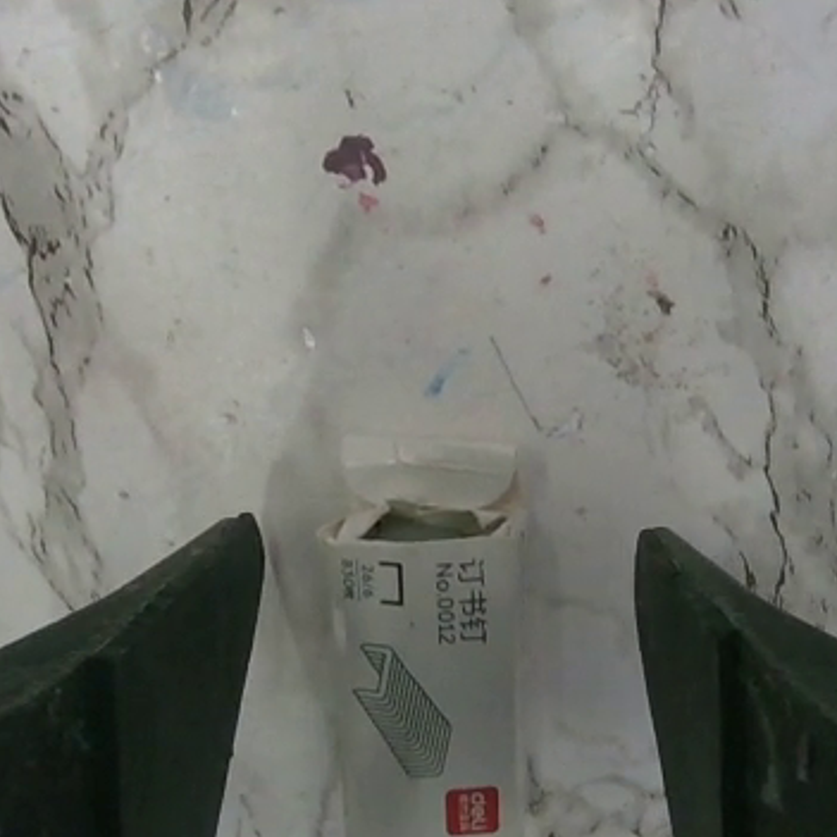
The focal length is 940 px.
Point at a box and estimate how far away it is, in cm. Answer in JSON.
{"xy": [420, 563], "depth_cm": 14.1}
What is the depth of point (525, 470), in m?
0.156
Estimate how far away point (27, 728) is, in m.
0.077
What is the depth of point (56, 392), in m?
0.159
